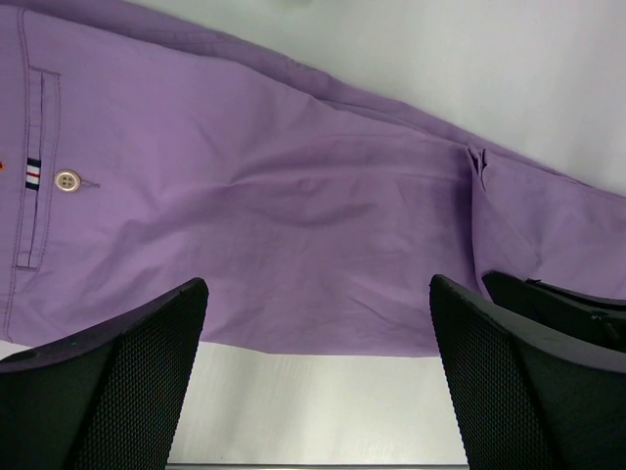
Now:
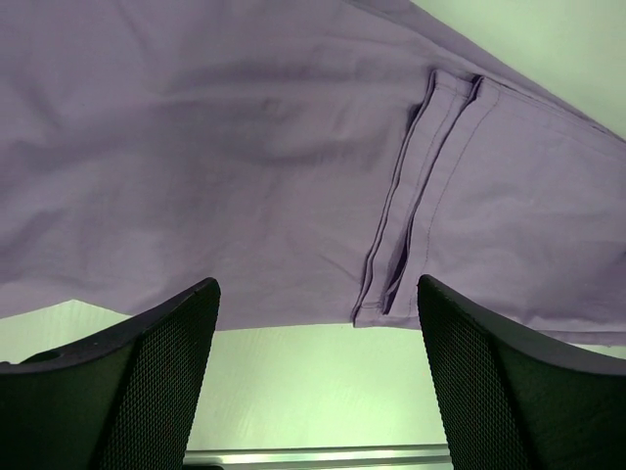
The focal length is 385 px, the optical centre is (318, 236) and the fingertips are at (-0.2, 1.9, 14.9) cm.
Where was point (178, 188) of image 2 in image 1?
[239, 247]
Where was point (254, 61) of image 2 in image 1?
[290, 154]
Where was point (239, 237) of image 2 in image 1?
[284, 282]
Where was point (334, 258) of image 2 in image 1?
[362, 299]
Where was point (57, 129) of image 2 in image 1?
[156, 211]
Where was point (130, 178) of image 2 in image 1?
[205, 241]
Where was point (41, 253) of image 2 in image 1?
[144, 298]
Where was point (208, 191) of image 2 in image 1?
[261, 248]
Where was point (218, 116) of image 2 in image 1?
[266, 194]
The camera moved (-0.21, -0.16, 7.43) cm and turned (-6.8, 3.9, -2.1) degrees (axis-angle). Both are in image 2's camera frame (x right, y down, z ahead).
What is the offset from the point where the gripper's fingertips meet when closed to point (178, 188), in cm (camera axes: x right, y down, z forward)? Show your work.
Same point in image 1: (239, 247)
Lens distortion: small
Without the rotation = (239, 247) rotated by (6.8, -3.9, 2.1) degrees = (211, 198)
Shift in x = 211 - 178 = 33 px
Pixels from centre = 211 - 318 = -107 px
Depth = (focal length * move right - pixels from centre * move ahead) / shift = (385 * (-0.21) - (-107) * 7.43) / 33 = (-80.85 - (-795.01)) / 33 = 714.16 / 33 = 21.6 cm
Right of the camera = (x - centre x) * depth / focal length = (178 - 318) * 21.6 / 385 = -7.9 cm
Down from the camera = (y - centre y) * depth / focal length = (188 - 236) * 21.6 / 385 = -2.7 cm
From the fingertips = (right, down, depth) - fingertips = (-7.9, -2.7, 21.6) - (-0.2, 1.9, 14.9) = (-7.7, -4.6, 6.7) cm
If I closed now, would that point be between the fingertips? no
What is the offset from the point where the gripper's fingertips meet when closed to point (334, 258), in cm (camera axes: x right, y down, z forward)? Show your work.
Same point in image 1: (362, 299)
Lens distortion: small
Without the rotation = (362, 299) rotated by (6.8, -3.9, 2.1) degrees = (334, 254)
Shift in y = 254 - 258 = -4 px, too small to triangulate
Depth by eye: about 24.9 cm
Right of the camera = (x - centre x) * depth / focal length = (334 - 318) * 24.9 / 385 = 1.0 cm
Down from the camera = (y - centre y) * depth / focal length = (258 - 236) * 24.9 / 385 = 1.4 cm
From the fingertips = (right, down, depth) - fingertips = (1.0, 1.4, 24.9) - (-0.2, 1.9, 14.9) = (1.2, -0.5, 10.0) cm
If I closed now, would that point be between the fingertips? no
